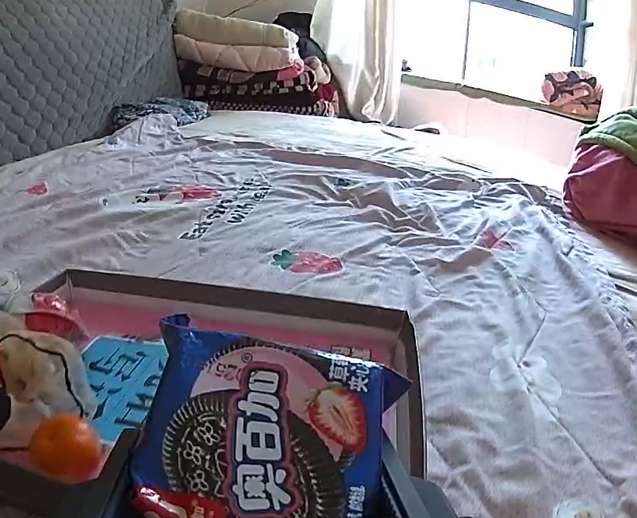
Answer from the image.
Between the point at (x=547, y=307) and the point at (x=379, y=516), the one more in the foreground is the point at (x=379, y=516).
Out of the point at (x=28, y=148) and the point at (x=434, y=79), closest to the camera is the point at (x=28, y=148).
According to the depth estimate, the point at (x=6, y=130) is 0.908 m from the camera.
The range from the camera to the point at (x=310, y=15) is 2.560 m.
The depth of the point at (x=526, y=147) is 2.765 m.
